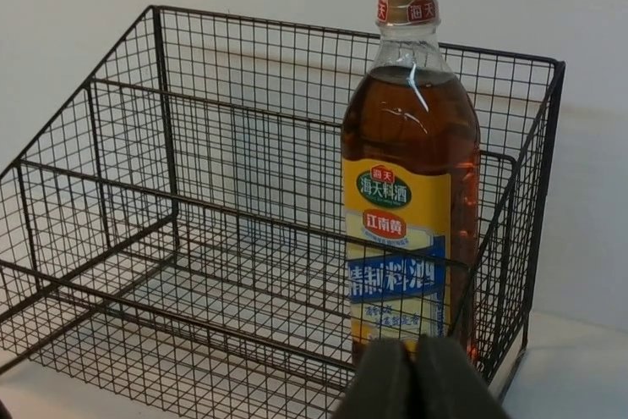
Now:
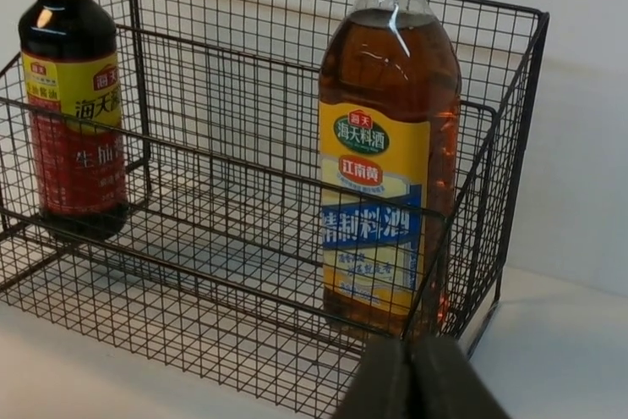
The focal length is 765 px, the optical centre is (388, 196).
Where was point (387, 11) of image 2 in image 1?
[405, 68]
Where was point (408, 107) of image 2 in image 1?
[429, 161]
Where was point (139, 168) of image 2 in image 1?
[167, 225]
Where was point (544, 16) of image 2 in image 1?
[560, 65]
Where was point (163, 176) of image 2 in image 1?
[191, 232]
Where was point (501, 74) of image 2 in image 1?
[520, 122]
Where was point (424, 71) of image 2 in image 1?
[443, 124]
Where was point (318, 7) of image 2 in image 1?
[339, 63]
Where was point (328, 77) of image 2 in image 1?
[350, 133]
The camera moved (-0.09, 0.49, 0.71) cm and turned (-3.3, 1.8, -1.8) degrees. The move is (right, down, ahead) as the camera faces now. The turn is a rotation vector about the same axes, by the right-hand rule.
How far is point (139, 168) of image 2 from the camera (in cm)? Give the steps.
Match in image 1: (167, 225)
Lens distortion: small
With the camera's turn undone = (167, 225) rotated by (3.3, -1.8, 1.8) degrees = (141, 174)
Parallax in y = 174 - 168 = 6 px, too small to triangulate
Depth by eye ≈ 76.5 cm
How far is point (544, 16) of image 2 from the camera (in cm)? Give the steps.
Match in image 1: (560, 65)
Lens distortion: small
With the camera's turn undone = (560, 65) rotated by (3.3, -1.8, 1.8) degrees = (541, 25)
Parallax in y = 25 - 16 = 9 px, too small to triangulate
Depth by eye ≈ 54.8 cm
